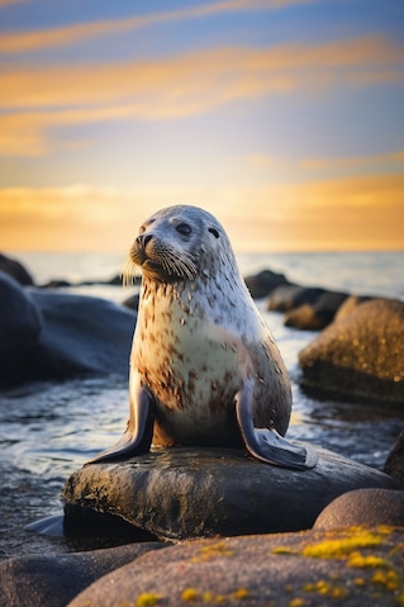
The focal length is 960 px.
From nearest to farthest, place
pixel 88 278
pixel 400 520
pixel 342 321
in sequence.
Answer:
pixel 400 520, pixel 342 321, pixel 88 278

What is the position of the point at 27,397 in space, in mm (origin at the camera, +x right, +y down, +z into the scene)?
(-2102, 1127, 11456)

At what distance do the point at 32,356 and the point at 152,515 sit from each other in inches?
315

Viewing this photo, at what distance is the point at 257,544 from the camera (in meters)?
3.42

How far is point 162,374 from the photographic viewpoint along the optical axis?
5.93m

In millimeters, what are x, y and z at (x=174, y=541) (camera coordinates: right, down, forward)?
(-155, 1326, 5294)

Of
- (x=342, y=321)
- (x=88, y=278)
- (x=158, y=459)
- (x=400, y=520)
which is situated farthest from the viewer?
(x=88, y=278)

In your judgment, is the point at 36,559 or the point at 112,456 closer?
the point at 36,559

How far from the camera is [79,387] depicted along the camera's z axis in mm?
12241

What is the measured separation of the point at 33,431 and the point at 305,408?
3195 millimetres

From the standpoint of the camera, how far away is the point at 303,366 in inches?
505

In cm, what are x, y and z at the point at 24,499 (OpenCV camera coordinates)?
(-122, 135, 655)

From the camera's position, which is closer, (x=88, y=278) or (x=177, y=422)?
(x=177, y=422)

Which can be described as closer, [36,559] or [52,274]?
[36,559]

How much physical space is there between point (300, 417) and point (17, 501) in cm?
424

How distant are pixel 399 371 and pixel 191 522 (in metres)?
6.70

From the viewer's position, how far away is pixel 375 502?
12.8ft

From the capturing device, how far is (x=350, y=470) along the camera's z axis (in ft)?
18.8

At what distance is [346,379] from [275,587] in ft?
31.1

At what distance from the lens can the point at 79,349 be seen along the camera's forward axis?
45.8 feet

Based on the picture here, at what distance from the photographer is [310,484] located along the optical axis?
5.38 meters

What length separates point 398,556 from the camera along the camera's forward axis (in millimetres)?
3126

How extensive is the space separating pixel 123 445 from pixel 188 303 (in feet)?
3.16
